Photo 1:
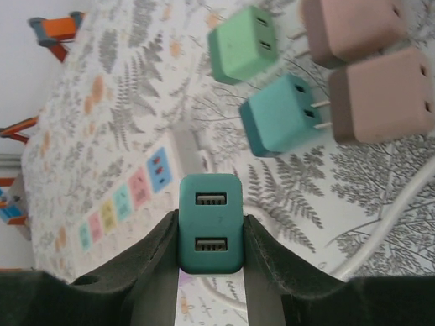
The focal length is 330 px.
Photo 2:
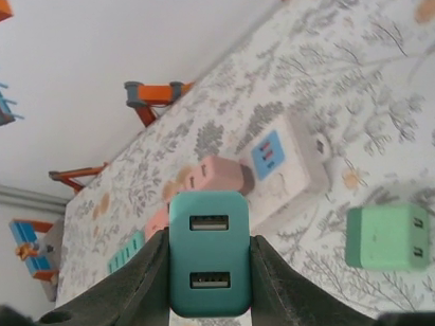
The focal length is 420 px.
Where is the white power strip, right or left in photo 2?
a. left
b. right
b. right
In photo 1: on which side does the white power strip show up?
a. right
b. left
b. left
